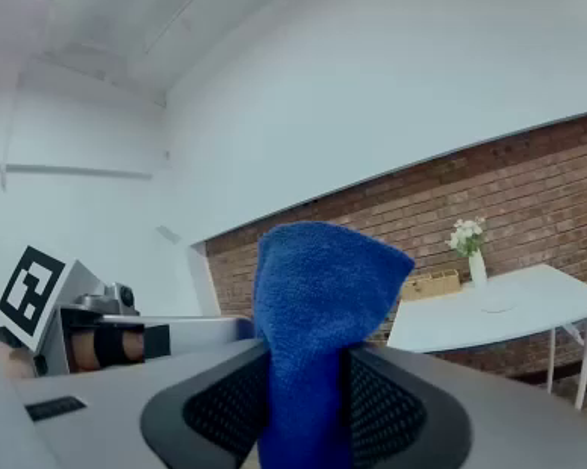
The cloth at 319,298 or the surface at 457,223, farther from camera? The surface at 457,223 is deeper.
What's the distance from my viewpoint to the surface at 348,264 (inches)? I'd say 4.0 inches.
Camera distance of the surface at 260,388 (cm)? The depth is 9.2 centimeters.
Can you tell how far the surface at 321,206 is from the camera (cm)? Somewhere near 146.9 centimeters.
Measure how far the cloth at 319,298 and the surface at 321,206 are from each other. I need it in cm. The distance is about 139.7 centimeters.
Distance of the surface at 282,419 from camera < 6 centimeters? Nope.
